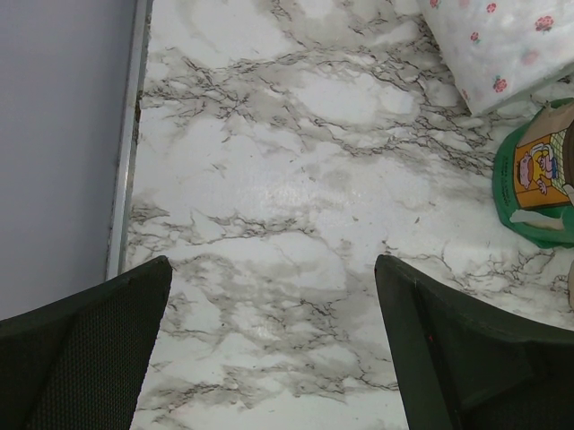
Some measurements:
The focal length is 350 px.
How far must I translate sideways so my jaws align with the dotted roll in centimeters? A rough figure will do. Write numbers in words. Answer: Fifteen centimetres to the right.
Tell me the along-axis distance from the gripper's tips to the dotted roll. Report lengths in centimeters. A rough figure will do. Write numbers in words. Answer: Sixteen centimetres.
